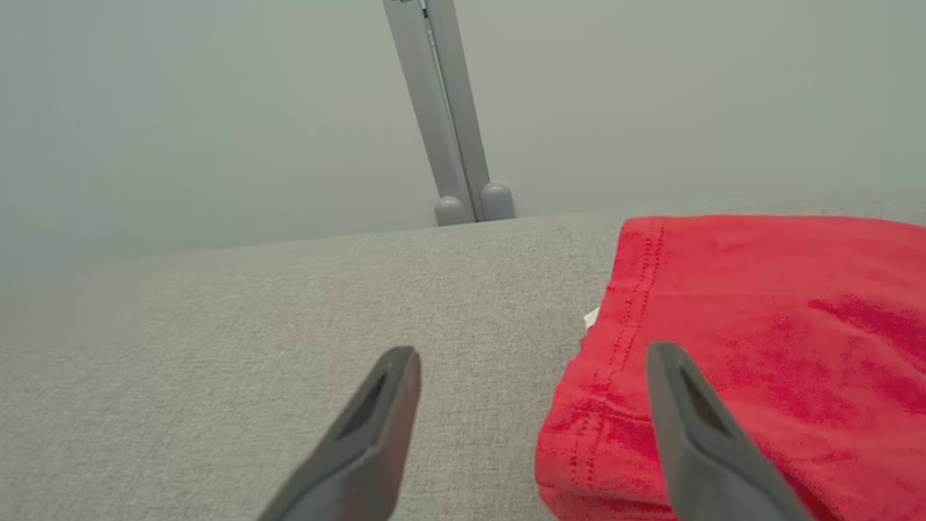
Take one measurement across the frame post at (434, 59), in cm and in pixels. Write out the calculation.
True size ~ 6.9 cm
Opposite edges: (401, 68), (463, 52)
Apparent size = sqrt((463 - 401)**2 + (68 - 52)**2) = 64 px
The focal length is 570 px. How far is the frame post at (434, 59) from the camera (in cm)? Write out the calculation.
Distance = focal length * true size / apparent size = 570 * 6.9 / 64 = 61.5 cm
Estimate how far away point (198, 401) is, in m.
0.296
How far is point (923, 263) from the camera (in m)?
0.195
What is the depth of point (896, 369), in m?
0.169
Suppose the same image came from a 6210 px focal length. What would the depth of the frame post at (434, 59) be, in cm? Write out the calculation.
Distance = focal length * true size / apparent size = 6210 * 6.9 / 64 = 669.5 cm
